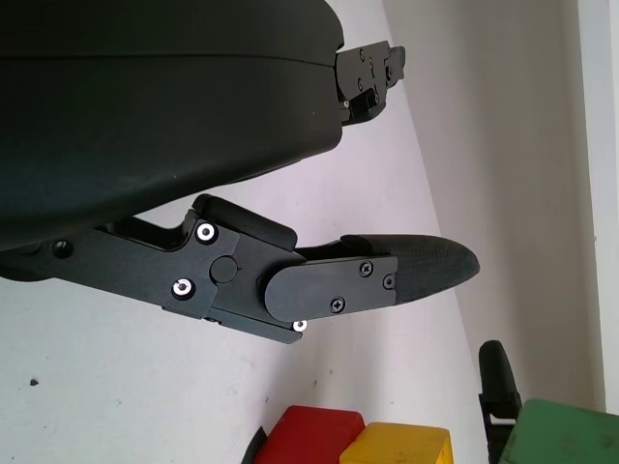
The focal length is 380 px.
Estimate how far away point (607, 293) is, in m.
0.473
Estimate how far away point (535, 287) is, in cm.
52.6
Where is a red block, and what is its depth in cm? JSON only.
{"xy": [310, 435], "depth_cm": 19.7}
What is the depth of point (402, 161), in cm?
43.7
